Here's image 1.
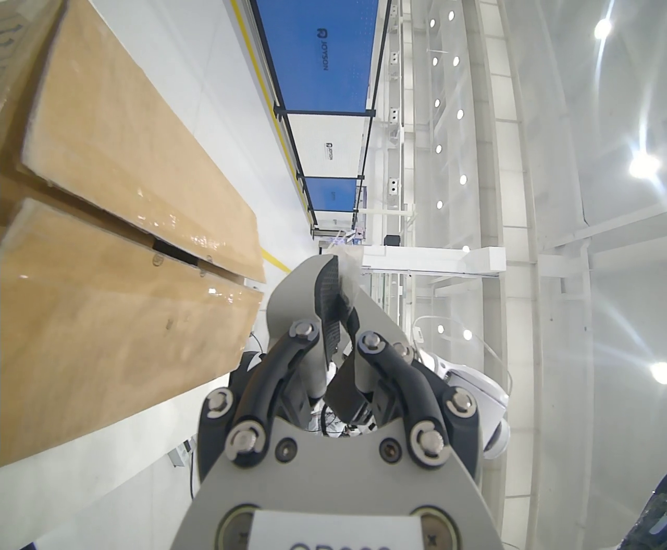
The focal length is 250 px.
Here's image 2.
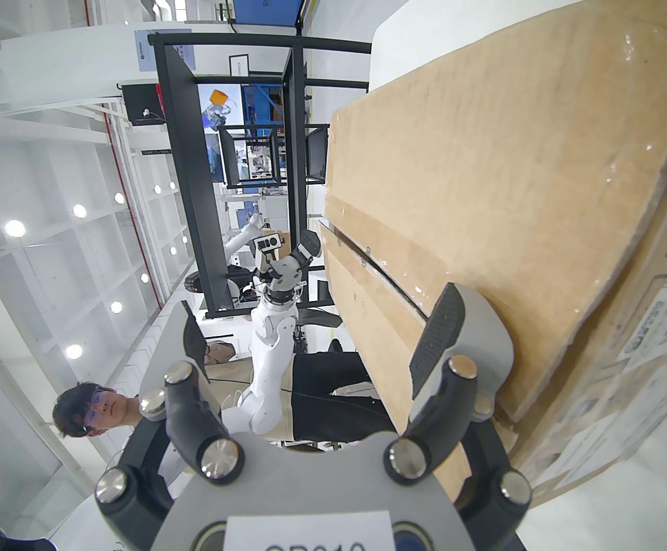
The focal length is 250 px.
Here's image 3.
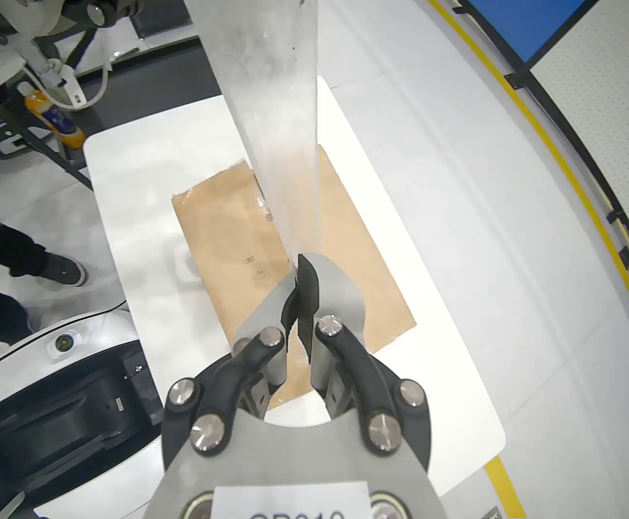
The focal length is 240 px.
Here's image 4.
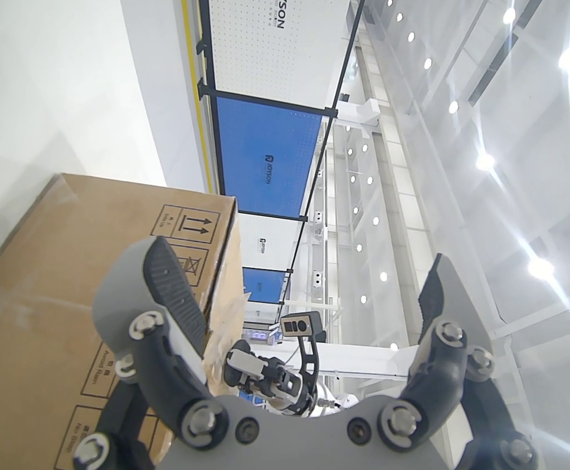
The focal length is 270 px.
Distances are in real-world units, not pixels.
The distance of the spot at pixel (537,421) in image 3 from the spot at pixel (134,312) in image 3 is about 1.76 m.
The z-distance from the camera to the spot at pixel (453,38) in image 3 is 1.64 m.
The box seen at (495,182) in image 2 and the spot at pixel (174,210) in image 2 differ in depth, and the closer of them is the box seen at (495,182) in image 2.
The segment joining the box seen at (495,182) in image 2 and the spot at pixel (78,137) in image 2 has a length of 5.82 m.
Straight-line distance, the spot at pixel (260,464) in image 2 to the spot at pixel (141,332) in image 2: 6.04 m.
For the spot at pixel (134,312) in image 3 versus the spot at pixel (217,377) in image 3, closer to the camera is the spot at pixel (217,377) in image 3.
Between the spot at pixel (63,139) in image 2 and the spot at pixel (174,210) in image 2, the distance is 2.17 m.
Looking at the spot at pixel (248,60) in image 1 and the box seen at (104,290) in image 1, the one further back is the spot at pixel (248,60) in image 1.
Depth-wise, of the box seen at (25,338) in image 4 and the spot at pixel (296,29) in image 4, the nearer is the box seen at (25,338) in image 4.
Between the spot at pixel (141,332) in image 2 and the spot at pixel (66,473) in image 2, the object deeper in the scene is the spot at pixel (141,332) in image 2.
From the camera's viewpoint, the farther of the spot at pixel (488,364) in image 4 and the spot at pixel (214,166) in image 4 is the spot at pixel (214,166) in image 4.
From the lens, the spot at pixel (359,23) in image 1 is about 1.81 m away.
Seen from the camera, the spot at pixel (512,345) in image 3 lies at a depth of 1.15 m.
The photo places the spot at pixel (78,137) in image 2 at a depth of 3.70 m.
